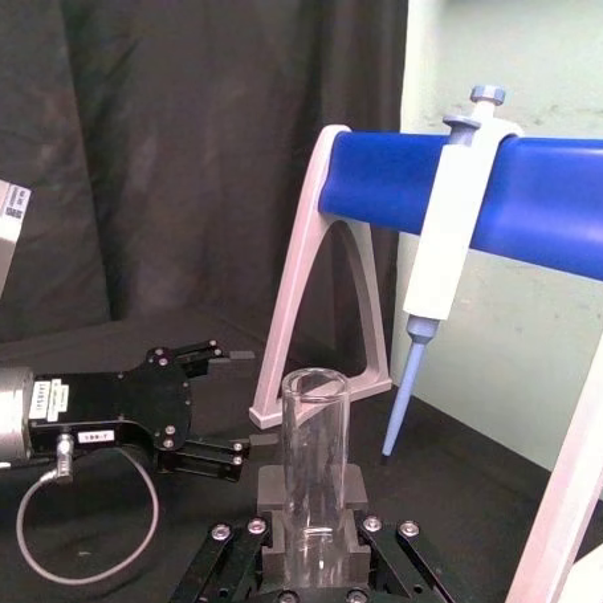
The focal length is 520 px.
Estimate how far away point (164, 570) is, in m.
0.35
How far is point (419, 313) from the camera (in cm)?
32.0
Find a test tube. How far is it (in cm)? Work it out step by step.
Pixel: (316, 394)
Endpoints: (285, 478), (343, 478)
Apparent size = 343 − 285 = 58 px
Actual size ≈ 1.6 cm
Distance from the camera = focal length × actual size / apparent size = 520 × 1.6 / 58 = 14.3 cm
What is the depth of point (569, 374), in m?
0.73
